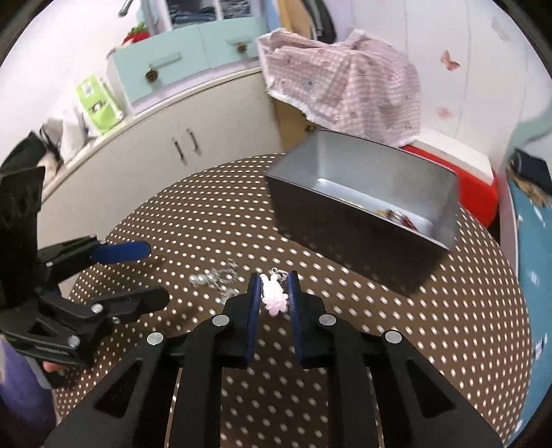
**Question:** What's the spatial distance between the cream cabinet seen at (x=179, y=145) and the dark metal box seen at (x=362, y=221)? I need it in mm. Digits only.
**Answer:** 787

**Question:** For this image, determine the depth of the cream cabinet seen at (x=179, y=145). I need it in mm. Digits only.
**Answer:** 716

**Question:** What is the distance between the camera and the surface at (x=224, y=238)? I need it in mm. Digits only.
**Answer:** 212

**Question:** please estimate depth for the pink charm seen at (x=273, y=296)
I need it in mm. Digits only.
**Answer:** 123

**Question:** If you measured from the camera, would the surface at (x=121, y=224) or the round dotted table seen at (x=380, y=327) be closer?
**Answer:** round dotted table seen at (x=380, y=327)

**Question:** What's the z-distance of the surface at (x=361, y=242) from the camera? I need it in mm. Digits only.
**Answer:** 136

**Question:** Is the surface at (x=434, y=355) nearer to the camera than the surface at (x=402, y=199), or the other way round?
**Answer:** surface at (x=434, y=355)

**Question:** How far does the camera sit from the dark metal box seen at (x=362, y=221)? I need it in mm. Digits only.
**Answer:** 122

